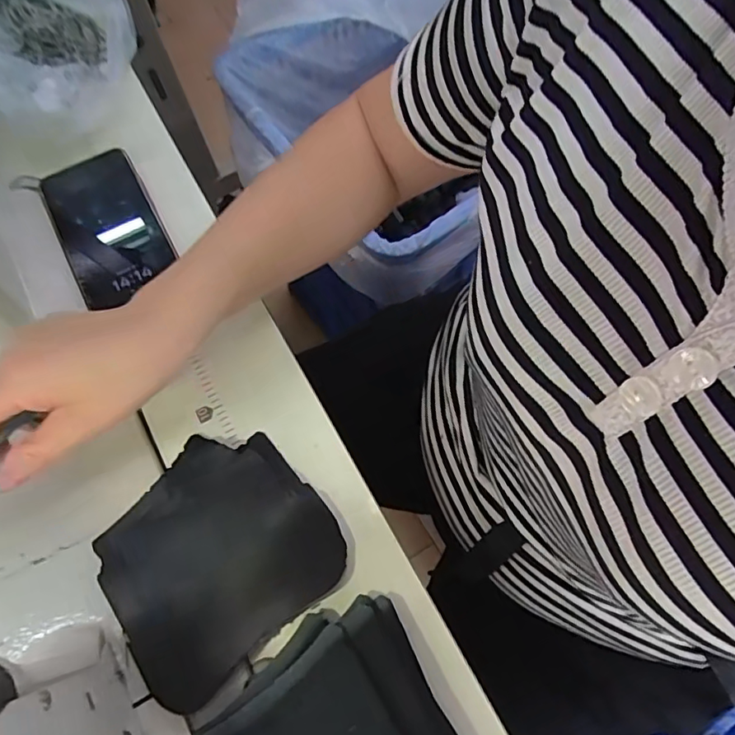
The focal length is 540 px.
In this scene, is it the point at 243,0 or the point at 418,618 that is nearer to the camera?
the point at 418,618

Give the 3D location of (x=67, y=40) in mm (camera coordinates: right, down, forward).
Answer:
(-266, -290, 475)

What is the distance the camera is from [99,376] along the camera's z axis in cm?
29.2

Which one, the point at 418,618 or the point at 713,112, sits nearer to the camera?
the point at 713,112

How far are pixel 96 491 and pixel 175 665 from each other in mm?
121

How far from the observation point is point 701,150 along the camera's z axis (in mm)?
183

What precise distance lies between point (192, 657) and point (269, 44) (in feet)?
2.602

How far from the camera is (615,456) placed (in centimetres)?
21.7

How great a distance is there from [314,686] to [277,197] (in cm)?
30.0

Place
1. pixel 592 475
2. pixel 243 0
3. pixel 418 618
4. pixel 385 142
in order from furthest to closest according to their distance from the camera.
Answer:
pixel 243 0 > pixel 385 142 > pixel 418 618 > pixel 592 475

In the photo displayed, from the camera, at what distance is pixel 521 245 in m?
0.239

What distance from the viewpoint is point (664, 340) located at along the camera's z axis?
7.87 inches

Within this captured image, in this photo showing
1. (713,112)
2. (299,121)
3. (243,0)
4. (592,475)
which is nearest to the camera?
(713,112)

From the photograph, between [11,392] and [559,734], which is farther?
[559,734]

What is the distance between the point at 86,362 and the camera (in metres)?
0.287

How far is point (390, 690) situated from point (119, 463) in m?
0.221

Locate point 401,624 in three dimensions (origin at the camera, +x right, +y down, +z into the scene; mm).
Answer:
(20, 154, 319)

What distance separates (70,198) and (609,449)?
47.2 centimetres

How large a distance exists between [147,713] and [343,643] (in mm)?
114

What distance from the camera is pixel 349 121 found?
1.246 feet

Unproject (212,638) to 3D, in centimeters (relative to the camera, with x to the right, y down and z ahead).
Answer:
(-9.0, 15.6, 30.9)

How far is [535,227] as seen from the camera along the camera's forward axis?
234mm

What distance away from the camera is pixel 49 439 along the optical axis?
11.77 inches
